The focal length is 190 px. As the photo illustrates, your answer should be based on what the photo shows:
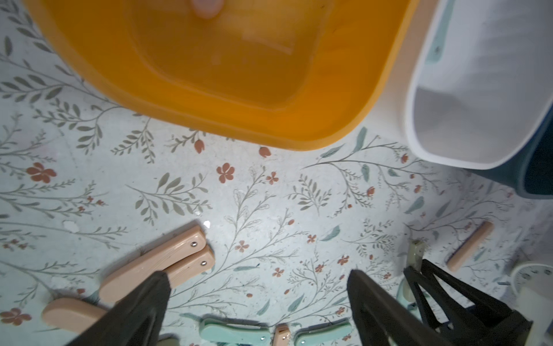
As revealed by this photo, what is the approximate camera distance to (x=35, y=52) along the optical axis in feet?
0.382

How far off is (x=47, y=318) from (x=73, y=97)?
6.90 inches

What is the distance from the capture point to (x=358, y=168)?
207 mm

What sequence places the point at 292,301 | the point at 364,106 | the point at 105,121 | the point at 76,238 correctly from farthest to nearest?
the point at 292,301 → the point at 76,238 → the point at 105,121 → the point at 364,106

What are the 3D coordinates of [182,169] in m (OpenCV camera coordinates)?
(-0.067, -0.002, 0.160)

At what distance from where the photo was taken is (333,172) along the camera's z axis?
200 millimetres

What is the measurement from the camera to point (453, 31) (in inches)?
6.84

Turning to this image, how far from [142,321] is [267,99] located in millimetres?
147

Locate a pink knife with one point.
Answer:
(206,7)

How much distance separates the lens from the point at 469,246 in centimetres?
31.1

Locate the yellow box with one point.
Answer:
(299, 132)

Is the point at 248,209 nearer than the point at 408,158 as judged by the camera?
Yes

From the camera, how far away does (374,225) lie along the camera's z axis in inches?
9.56

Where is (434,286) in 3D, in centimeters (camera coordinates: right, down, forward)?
(22.0, 13.7, 24.8)

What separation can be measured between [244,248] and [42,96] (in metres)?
0.190

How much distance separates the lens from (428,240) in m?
0.285

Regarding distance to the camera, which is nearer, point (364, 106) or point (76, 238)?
point (364, 106)

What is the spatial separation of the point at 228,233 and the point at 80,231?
11.9 centimetres

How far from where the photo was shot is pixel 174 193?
16.6cm
